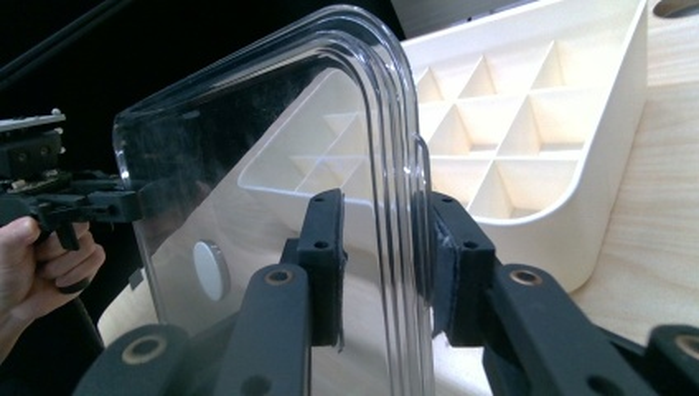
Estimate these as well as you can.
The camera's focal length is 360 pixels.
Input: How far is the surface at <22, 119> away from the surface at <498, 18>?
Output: 40.2 centimeters
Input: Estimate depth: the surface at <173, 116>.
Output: 23.4 centimeters
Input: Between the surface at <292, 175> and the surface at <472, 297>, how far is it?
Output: 12.0 centimeters
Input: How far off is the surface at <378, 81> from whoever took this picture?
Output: 8.9 centimeters
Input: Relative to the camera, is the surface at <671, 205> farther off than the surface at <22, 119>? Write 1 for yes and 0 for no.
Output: 0
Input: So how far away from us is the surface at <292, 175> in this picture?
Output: 17.9 centimeters
